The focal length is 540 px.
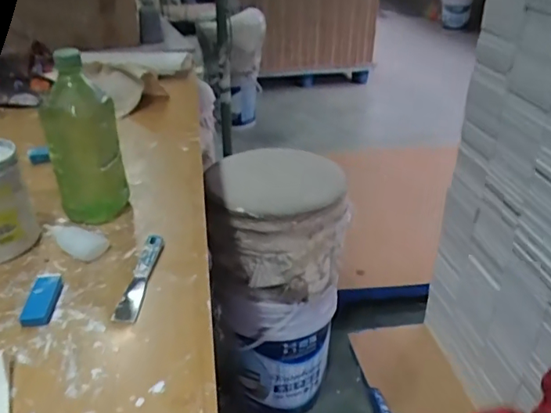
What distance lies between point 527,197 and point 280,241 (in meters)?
0.475

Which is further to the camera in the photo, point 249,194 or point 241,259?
point 249,194

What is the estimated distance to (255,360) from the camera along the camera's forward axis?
122.7cm

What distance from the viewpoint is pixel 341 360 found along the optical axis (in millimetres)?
1495

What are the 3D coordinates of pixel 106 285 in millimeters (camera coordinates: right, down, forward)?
(-185, 87, 588)

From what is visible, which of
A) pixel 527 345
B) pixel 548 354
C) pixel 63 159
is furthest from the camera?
pixel 527 345

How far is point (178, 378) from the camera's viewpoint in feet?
1.561

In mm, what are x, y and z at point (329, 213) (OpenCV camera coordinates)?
(107, 15, 1072)

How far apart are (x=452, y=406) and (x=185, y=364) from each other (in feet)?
3.258

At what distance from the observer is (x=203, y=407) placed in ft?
1.481

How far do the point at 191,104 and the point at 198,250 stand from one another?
47.5 centimetres

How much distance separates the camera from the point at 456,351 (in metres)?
1.265

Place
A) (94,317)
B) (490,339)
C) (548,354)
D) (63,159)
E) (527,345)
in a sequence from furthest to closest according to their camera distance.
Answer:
(490,339) → (527,345) → (548,354) → (63,159) → (94,317)

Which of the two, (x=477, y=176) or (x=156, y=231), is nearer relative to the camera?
(x=156, y=231)

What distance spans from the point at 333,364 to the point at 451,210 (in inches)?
22.08

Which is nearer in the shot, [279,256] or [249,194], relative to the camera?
[279,256]

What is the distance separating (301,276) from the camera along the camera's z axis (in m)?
1.087

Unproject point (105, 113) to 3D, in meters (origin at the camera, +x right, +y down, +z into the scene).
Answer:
(-0.213, -0.116, 0.673)

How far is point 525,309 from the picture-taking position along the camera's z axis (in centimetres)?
99.7

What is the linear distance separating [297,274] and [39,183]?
0.519m

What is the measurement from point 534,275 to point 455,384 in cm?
48.8

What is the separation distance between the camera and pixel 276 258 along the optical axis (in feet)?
3.538

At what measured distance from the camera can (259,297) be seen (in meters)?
1.144
